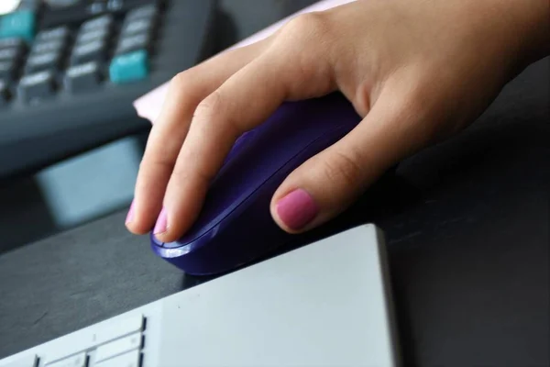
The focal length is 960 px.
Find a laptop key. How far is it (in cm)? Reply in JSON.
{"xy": [118, 347], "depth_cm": 31.6}
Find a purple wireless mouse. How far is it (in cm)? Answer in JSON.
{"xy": [255, 187], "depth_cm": 33.7}
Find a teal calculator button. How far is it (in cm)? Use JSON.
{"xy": [129, 67], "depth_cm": 45.2}
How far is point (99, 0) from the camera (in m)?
0.515
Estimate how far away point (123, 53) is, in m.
0.460
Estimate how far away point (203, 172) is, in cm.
34.9
